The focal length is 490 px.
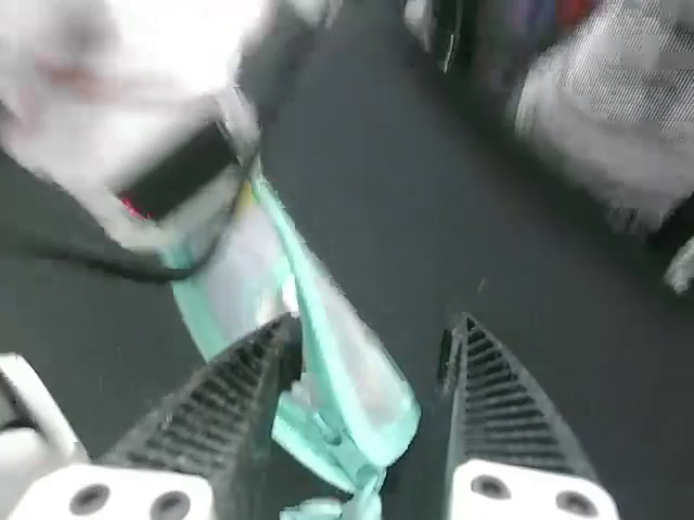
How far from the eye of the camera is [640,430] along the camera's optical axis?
13.97 inches

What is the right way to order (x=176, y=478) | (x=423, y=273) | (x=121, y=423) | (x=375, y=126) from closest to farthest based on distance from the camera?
(x=176, y=478) → (x=121, y=423) → (x=423, y=273) → (x=375, y=126)

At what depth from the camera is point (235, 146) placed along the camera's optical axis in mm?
147

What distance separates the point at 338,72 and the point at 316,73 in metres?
0.028

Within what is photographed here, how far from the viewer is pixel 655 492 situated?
32.8 centimetres

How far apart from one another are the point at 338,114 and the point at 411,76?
5.13 inches

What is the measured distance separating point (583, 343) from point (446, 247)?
13.2 centimetres

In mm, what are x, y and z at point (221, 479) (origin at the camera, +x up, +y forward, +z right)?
(-37, 80, -19)

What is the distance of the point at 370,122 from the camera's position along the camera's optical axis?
1.688 ft

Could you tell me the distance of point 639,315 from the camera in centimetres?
42.0

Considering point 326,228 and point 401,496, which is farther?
point 326,228

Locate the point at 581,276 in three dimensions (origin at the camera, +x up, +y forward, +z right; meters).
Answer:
(-0.021, 0.436, 0.213)

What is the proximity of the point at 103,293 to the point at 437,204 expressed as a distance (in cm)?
28.9

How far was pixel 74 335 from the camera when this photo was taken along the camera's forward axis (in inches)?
12.67

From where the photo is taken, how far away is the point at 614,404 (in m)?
0.363

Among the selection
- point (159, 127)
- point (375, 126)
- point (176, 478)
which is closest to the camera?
point (176, 478)

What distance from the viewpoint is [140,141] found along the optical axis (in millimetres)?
127

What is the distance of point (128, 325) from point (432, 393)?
212mm

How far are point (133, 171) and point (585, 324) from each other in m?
0.382

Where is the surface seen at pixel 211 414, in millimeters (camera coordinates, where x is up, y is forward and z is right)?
(-31, 94, -24)

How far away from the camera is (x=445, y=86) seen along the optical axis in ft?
1.926

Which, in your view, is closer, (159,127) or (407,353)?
(159,127)

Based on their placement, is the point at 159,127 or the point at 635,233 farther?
the point at 635,233
